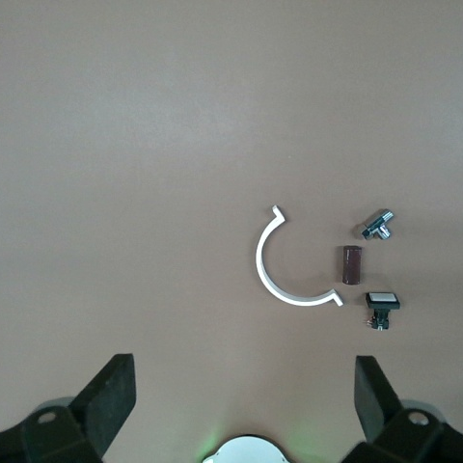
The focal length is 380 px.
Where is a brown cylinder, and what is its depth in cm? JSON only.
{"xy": [352, 253], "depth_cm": 60.8}
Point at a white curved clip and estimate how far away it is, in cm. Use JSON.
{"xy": [330, 296], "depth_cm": 62.9}
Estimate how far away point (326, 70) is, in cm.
58.1
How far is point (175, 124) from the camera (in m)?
0.614
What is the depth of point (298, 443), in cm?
71.0
